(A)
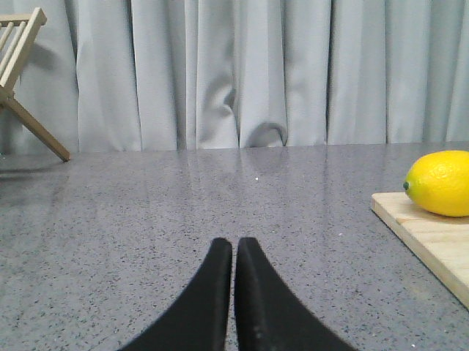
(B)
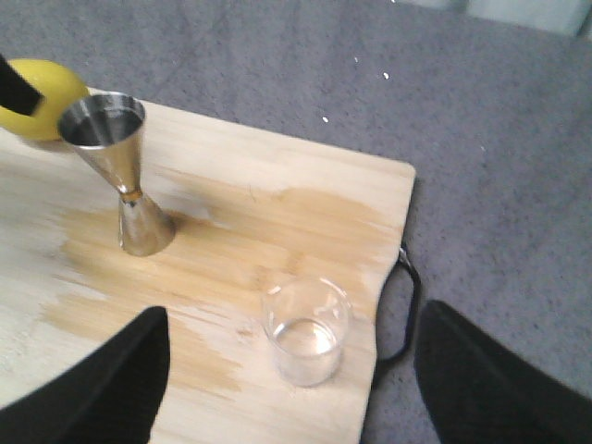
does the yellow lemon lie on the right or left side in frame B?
left
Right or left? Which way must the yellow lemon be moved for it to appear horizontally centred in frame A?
left
